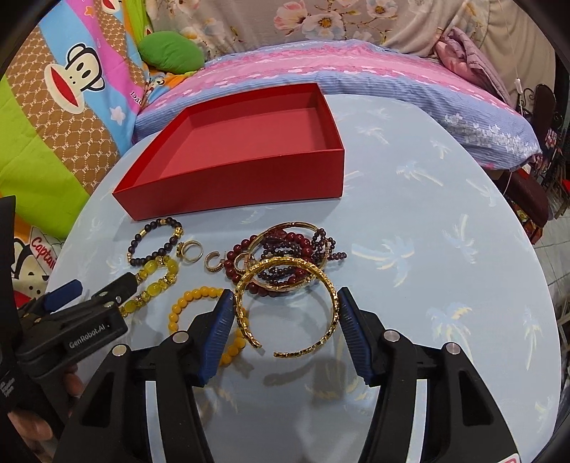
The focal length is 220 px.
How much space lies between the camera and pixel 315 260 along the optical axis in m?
0.15

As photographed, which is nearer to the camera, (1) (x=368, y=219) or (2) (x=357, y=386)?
(2) (x=357, y=386)

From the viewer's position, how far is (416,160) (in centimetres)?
21.6

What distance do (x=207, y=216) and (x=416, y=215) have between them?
19.7cm

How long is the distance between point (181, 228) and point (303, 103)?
0.29 meters

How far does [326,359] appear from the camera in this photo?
0.12m

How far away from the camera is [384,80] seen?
1.188 ft

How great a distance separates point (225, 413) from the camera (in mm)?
105

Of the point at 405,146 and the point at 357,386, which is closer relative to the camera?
the point at 357,386

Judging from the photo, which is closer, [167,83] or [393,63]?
[393,63]

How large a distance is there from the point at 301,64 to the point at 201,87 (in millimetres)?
292

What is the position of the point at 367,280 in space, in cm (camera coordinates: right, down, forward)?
(5.8, 2.9, 14.7)

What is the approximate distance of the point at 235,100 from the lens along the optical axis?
0.32 m

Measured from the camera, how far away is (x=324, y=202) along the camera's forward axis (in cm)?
19.5

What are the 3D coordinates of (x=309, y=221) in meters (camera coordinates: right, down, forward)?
(0.019, -0.016, 0.185)

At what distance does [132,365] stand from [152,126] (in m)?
0.61

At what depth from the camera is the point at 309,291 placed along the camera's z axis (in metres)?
0.15
